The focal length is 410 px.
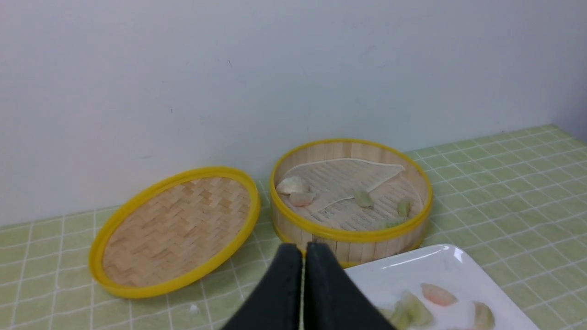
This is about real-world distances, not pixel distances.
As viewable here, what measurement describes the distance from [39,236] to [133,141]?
0.693ft

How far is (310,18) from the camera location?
0.642 metres

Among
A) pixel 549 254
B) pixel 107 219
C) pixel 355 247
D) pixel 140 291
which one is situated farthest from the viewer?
pixel 107 219

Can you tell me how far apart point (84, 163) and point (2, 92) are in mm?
153

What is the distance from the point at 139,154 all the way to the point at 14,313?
0.915 feet

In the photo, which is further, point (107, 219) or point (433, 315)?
point (107, 219)

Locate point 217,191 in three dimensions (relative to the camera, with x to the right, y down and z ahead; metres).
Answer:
(-0.126, 0.045, 0.688)

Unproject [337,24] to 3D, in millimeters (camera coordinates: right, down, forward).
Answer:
(70, -224, 663)

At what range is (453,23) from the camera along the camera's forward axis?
73.6 cm

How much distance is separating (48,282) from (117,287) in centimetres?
12.6

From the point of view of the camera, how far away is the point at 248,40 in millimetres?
631

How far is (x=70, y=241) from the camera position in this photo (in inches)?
25.70

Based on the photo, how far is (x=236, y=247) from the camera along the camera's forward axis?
0.541 m

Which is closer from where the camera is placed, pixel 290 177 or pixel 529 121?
pixel 290 177

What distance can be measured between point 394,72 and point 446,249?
32.9 cm

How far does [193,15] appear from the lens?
58.3 centimetres

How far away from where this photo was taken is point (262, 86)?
2.245ft

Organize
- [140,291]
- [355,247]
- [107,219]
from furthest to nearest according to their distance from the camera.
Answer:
[107,219] > [355,247] > [140,291]

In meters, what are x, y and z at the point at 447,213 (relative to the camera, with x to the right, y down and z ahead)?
(0.263, 0.082, 0.708)

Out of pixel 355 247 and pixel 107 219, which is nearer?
pixel 355 247

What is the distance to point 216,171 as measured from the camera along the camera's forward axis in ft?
2.336

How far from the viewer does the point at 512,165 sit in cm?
82.8

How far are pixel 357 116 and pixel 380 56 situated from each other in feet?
0.386
